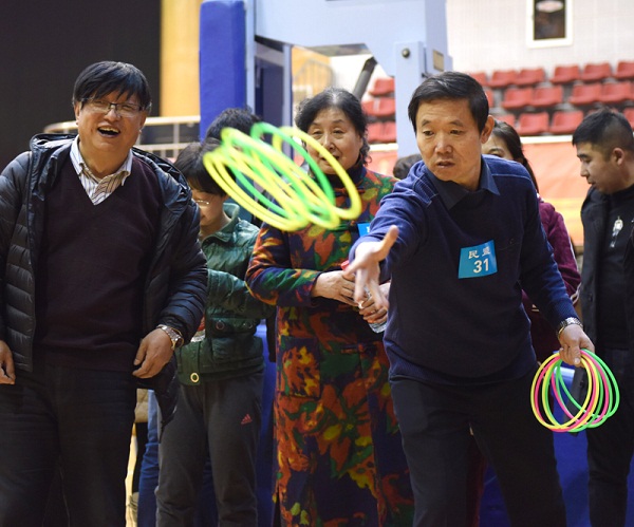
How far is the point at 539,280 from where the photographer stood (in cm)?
282

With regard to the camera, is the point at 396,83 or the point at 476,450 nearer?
the point at 476,450

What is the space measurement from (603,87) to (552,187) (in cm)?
398

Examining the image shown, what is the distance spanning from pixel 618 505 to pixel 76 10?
10791 mm

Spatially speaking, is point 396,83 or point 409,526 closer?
point 409,526

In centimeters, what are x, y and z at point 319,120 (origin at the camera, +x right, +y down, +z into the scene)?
(1, -51, 316)

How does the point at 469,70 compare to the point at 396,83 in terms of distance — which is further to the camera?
the point at 469,70

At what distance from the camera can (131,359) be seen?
2.72 metres

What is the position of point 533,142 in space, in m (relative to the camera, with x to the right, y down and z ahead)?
(2.65, -1.49, 10.93)

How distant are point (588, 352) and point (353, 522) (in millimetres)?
1042

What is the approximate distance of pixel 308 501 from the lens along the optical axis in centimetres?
310

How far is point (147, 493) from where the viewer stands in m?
3.73

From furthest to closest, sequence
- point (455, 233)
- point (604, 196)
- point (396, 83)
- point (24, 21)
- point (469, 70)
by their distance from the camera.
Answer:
point (469, 70) → point (24, 21) → point (396, 83) → point (604, 196) → point (455, 233)

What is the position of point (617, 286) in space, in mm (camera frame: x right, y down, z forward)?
(1189, 92, 3529)

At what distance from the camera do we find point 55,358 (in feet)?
8.54

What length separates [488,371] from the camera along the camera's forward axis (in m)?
2.61

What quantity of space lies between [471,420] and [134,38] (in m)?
10.4

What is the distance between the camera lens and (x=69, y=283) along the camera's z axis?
2.63 m

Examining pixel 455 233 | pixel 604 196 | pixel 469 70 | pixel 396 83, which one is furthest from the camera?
pixel 469 70

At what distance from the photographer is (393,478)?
3027mm

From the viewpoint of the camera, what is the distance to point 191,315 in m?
2.82

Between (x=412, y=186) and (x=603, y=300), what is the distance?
1.35 meters

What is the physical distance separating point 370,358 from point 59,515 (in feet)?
3.83
